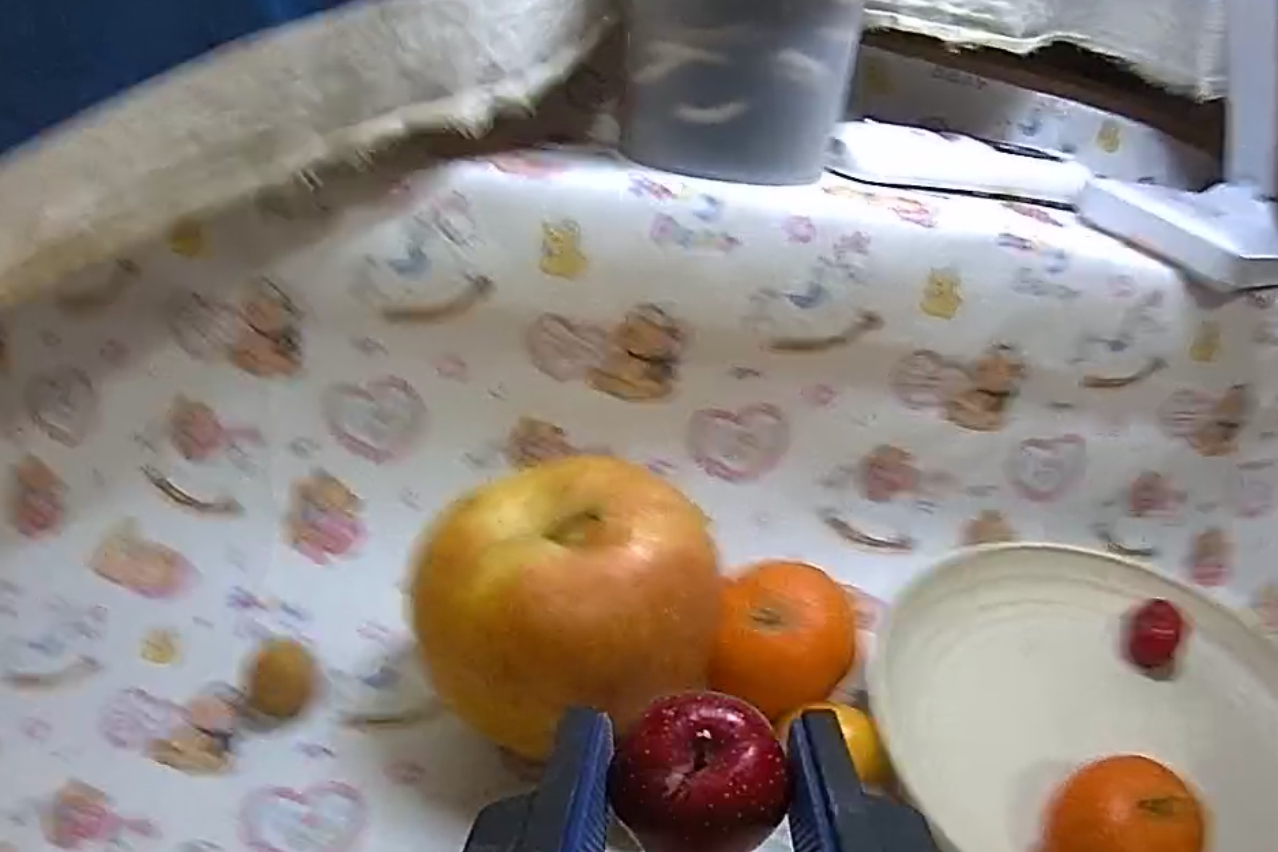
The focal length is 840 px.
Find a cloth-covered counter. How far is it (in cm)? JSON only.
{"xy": [14, 697], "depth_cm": 21.0}
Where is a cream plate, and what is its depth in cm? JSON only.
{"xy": [981, 601], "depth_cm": 30.6}
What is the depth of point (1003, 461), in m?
0.33
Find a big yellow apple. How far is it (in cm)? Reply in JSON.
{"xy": [566, 608], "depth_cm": 19.2}
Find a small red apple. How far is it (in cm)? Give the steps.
Pixel: (702, 799)
Opposite edges: (635, 844), (764, 716)
Apparent size = sqrt((764 - 635)^2 + (844 - 716)^2) = 182 px
Actual size: about 2.5 cm
Depth = focal length * actual size / apparent size = 840 * 2.5 / 182 = 11.5 cm
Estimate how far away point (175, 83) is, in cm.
18.1
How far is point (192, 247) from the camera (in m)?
0.24
